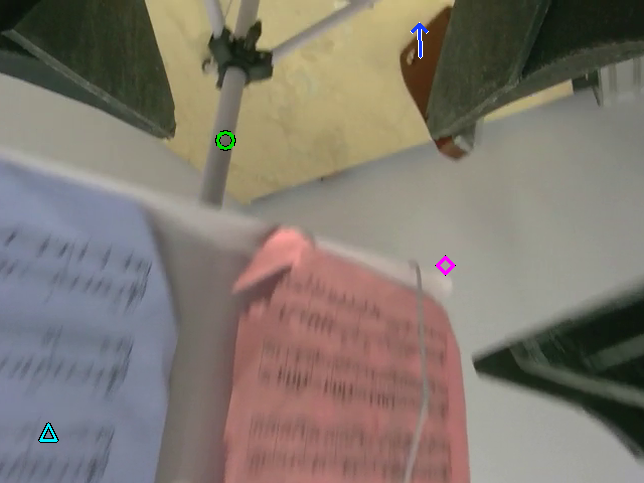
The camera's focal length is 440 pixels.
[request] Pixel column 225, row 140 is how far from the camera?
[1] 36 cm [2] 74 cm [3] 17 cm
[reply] 1
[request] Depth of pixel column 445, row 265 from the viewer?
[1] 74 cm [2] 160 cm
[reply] 1
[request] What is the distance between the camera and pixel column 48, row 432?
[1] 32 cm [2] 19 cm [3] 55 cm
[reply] 2
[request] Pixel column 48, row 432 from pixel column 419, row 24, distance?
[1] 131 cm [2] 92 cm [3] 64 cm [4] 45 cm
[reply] 3
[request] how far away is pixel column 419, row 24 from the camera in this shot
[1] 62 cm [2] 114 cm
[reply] 1
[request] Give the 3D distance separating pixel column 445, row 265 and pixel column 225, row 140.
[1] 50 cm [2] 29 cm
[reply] 1
